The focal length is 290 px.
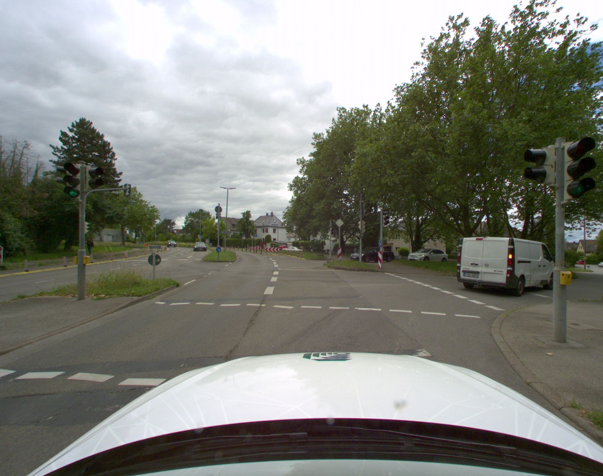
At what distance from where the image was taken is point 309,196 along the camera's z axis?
41.7 meters

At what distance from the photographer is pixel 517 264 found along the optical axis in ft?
29.0

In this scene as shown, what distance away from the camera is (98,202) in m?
31.2

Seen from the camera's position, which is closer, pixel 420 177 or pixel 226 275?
pixel 226 275

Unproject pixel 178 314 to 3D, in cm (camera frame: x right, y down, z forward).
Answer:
(-266, 167, 659)

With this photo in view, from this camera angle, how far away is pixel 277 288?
9966mm

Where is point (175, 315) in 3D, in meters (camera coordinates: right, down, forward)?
(-2.66, 1.65, 6.40)

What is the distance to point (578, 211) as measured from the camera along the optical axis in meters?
28.4

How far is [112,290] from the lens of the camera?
846 centimetres

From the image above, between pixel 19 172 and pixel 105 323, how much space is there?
79.8 ft

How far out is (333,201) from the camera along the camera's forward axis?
33.8 meters

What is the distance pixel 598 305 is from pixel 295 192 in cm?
4335

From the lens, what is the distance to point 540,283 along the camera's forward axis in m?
10.2

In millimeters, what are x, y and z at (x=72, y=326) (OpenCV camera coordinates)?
(-4306, 1657, 5817)

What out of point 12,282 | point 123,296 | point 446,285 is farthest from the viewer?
point 12,282

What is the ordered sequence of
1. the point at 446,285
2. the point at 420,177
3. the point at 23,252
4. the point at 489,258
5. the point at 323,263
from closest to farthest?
1. the point at 489,258
2. the point at 446,285
3. the point at 420,177
4. the point at 323,263
5. the point at 23,252

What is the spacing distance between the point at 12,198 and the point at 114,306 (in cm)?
2427

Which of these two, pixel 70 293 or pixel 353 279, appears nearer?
pixel 70 293

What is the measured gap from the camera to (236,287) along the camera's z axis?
10369 millimetres

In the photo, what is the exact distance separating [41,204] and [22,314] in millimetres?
29944

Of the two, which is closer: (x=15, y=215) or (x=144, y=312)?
(x=144, y=312)

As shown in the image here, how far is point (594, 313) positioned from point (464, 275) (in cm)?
374

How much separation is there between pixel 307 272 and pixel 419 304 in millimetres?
8995
